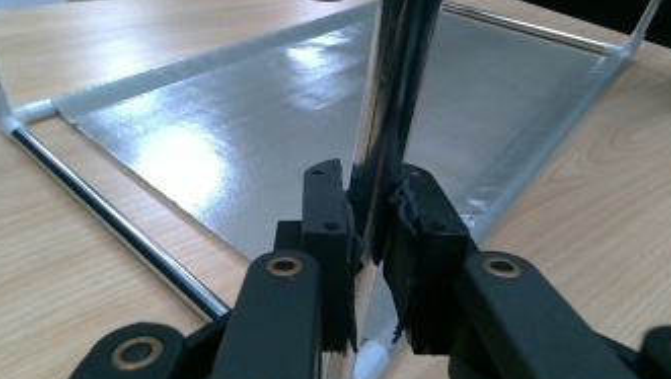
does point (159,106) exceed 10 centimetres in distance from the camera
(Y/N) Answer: Y
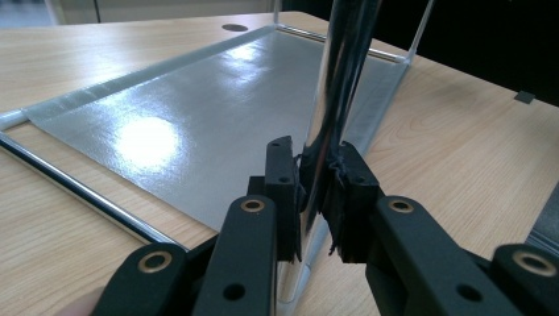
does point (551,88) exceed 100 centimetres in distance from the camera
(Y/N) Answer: N
